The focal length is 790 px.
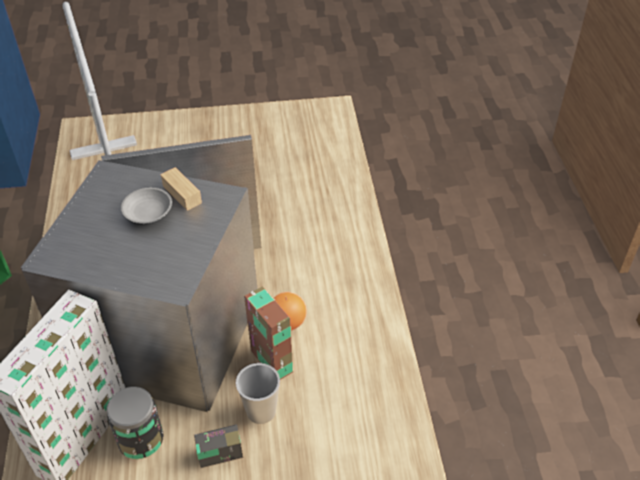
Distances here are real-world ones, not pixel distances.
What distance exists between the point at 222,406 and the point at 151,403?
0.545 feet

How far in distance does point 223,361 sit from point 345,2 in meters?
2.951

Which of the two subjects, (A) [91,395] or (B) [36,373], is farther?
(A) [91,395]

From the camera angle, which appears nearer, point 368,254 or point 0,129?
point 368,254

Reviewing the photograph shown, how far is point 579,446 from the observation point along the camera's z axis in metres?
2.309

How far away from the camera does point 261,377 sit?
1.429 m

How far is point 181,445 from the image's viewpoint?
140.8 cm

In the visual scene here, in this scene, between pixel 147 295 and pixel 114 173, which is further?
pixel 114 173

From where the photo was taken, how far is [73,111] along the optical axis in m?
3.430

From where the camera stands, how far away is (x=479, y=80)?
11.692 feet

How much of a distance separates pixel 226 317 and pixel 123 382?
227mm

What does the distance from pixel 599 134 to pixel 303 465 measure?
6.300 feet

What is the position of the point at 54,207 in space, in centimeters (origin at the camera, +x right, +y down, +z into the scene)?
(-61.2, -7.5, 183.0)

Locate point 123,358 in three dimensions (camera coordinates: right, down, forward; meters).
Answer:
(-0.346, 0.209, 1.398)

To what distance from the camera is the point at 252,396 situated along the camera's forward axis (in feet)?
4.770

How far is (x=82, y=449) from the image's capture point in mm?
1374

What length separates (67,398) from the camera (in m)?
1.278
